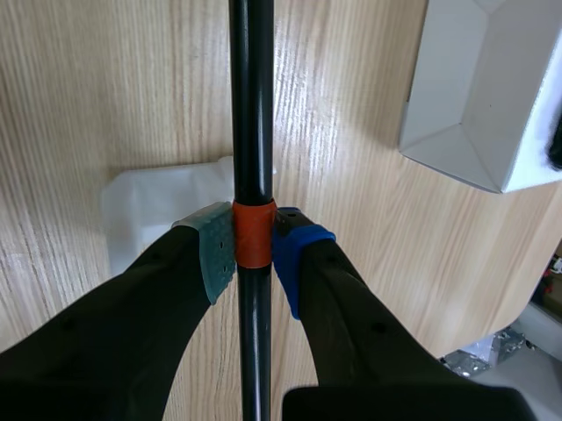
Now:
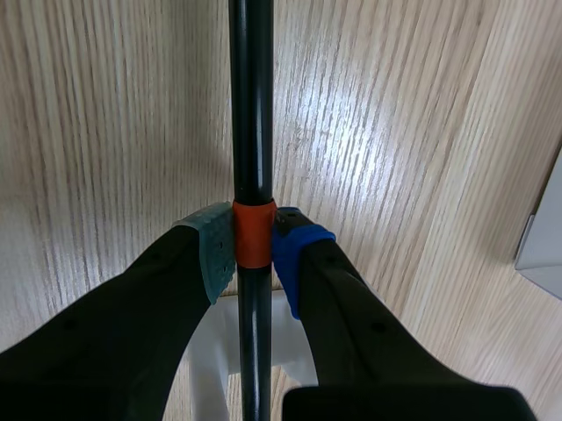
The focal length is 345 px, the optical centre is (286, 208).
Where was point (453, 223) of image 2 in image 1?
[337, 107]
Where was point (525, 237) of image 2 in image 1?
[404, 122]
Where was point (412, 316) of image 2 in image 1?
[315, 197]
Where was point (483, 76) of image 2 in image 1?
out of view
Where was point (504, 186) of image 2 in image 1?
[378, 73]
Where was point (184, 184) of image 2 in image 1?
[79, 58]
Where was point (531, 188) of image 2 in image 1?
[403, 76]
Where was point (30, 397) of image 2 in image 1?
on the gripper
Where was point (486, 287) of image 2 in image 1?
[379, 171]
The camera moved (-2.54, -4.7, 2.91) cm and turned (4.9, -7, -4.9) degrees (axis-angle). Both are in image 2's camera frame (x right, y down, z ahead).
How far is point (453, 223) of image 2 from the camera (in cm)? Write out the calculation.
Match in image 1: (337, 107)
Lens distortion: small
Without the rotation = (337, 107) rotated by (-4.9, 7, 4.9) degrees = (387, 143)
Disparity in y = 143 - 223 = -80 px
Pixels from centre = 143 - 208 = -65 px
Depth = (focal length * move down - pixels from centre * move ahead) / disparity = (345 * (-4.7) - (-65) * 2.91) / (-80) = (-1621.5 - (-189.15)) / (-80) = -1432.35 / (-80) = 17.9 cm
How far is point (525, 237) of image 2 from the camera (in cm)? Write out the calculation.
Match in image 1: (404, 122)
Lens distortion: small
Without the rotation = (404, 122) rotated by (-4.9, 7, 4.9) degrees = (457, 162)
Disparity in y = 162 - 237 = -75 px
Pixels from centre = 162 - 208 = -46 px
Depth = (focal length * move down - pixels from centre * move ahead) / disparity = (345 * (-4.7) - (-46) * 2.91) / (-75) = (-1621.5 - (-133.86)) / (-75) = -1487.64 / (-75) = 19.8 cm
